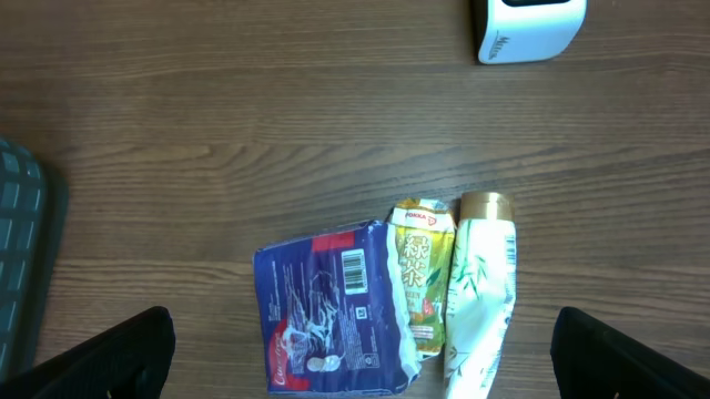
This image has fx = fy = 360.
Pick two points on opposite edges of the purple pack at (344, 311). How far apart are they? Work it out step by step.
Real size: about 12.3 cm
Endpoints: (260, 322), (406, 304)
Size in the image = sqrt((406 - 260)^2 + (322 - 304)^2) = 147 px
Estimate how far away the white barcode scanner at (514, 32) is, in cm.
32.8
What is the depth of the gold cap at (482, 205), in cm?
31.1
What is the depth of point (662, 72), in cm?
37.4
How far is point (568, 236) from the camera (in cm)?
35.4
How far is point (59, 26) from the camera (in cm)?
42.0
